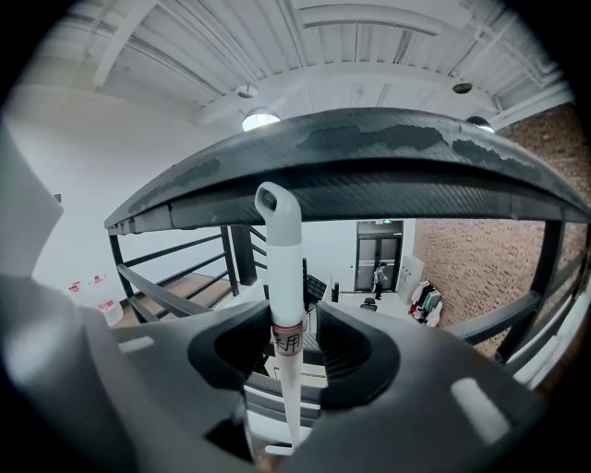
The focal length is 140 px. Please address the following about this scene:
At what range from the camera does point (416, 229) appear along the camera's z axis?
445.7 centimetres

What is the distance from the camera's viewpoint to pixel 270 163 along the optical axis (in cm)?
8.4

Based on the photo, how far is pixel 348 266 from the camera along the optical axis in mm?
5255

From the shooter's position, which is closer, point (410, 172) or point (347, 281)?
point (410, 172)

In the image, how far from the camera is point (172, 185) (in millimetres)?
114

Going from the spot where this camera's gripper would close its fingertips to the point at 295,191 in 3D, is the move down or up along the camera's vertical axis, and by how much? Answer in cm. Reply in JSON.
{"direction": "up", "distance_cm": 8.1}

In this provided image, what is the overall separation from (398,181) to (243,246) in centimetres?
147.9

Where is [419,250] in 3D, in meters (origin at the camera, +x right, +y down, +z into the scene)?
(4.830, 0.674, 4.296)

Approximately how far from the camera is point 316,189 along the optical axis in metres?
0.09

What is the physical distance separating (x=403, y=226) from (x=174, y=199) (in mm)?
6340

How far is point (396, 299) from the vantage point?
4.50 metres

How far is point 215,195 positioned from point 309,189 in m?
0.08

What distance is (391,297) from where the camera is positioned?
15.560 feet

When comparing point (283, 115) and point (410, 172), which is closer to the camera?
point (410, 172)

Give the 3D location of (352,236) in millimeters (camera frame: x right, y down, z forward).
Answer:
(2179, 101, 5016)

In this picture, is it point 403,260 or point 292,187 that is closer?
point 292,187

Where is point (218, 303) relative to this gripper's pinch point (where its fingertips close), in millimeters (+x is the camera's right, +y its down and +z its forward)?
(-693, 595, 1011)

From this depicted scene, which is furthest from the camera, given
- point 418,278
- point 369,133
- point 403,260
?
point 403,260

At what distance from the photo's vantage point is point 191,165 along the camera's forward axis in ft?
0.34

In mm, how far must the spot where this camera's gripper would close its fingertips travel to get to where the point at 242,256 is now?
1455

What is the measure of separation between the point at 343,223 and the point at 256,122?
435.9 centimetres

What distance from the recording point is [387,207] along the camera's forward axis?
7.9 cm

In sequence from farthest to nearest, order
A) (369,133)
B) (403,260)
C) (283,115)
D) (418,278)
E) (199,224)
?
(403,260) > (418,278) > (283,115) > (199,224) > (369,133)

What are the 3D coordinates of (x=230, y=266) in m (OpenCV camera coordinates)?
(-0.609, 0.317, 1.245)

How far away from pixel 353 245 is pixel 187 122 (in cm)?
582.7

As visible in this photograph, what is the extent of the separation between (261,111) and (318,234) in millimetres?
4432

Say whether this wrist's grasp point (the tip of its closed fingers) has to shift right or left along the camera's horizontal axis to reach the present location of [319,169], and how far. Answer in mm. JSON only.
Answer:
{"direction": "right", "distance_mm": 22}
